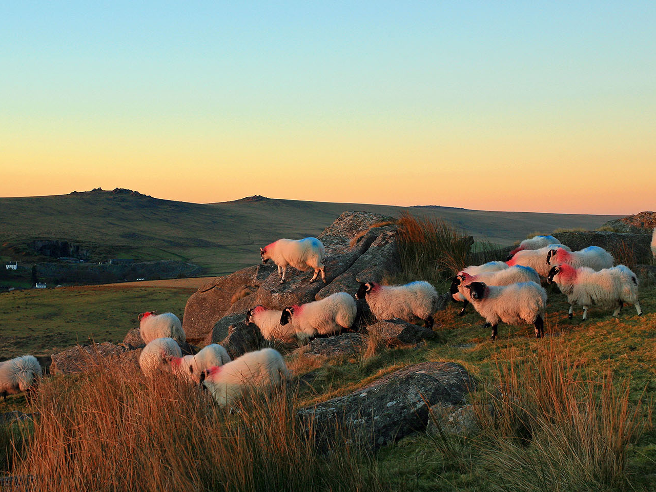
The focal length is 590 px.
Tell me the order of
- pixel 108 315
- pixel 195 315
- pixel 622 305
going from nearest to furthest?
pixel 622 305, pixel 195 315, pixel 108 315

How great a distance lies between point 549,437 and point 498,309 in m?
5.02

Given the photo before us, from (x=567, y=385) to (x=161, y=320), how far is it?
35.5 feet

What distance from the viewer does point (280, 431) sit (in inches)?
162

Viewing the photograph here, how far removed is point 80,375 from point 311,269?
778 cm

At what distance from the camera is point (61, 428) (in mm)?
4381

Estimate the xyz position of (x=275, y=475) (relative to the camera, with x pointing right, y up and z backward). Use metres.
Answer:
(-0.34, -1.51, -3.89)

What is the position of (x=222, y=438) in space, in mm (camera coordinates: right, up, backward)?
(-735, -1345, -4097)

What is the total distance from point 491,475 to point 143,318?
11809mm

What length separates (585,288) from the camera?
9.47m

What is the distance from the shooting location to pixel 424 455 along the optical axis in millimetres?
4661

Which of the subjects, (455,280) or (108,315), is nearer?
(455,280)

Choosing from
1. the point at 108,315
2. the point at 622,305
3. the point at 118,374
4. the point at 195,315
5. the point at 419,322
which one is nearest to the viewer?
the point at 118,374

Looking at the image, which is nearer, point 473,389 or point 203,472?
point 203,472

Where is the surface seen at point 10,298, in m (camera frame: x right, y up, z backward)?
(-24.46, -4.02, -44.16)

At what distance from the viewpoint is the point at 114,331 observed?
3027 cm

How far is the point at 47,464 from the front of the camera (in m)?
3.92

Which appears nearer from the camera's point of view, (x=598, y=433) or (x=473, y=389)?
(x=598, y=433)

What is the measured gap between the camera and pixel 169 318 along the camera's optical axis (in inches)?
554

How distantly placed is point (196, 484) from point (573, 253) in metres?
10.00

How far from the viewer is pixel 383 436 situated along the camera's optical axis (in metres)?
5.08

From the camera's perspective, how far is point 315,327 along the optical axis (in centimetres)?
1114

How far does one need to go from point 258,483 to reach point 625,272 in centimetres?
745
